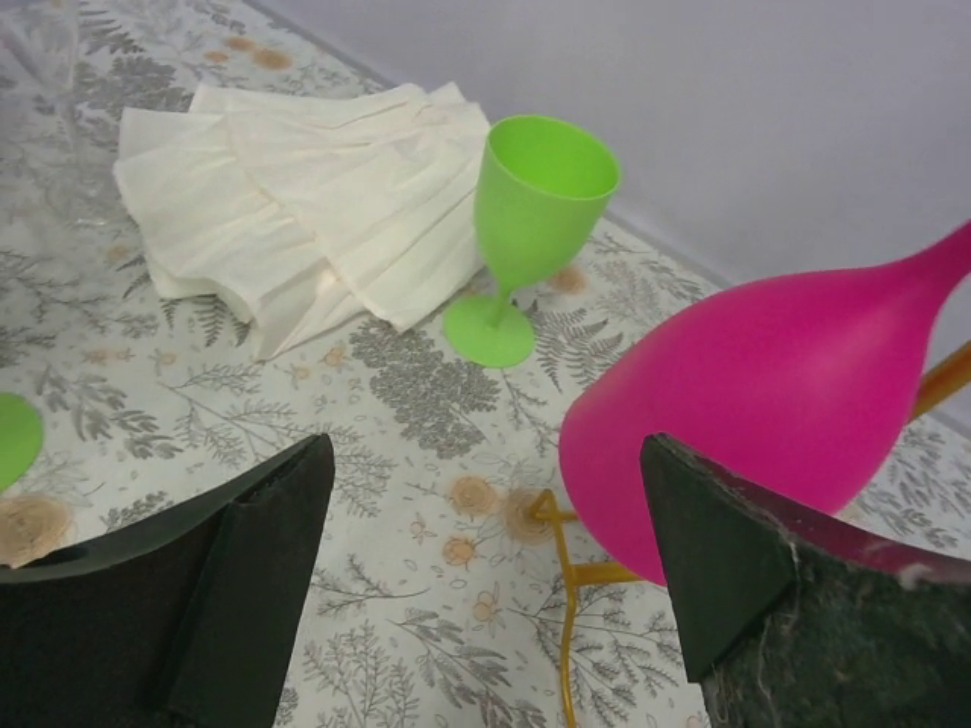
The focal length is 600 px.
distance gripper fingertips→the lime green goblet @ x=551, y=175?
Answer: approx 29.4 centimetres
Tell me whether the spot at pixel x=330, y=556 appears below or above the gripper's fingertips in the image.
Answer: In the image, the spot at pixel x=330, y=556 is below the gripper's fingertips.
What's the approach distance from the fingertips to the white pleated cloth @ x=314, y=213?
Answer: Approximately 29.2 centimetres.
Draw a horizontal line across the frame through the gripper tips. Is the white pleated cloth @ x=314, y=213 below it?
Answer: No.
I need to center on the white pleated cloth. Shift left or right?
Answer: Going by the photo, left.
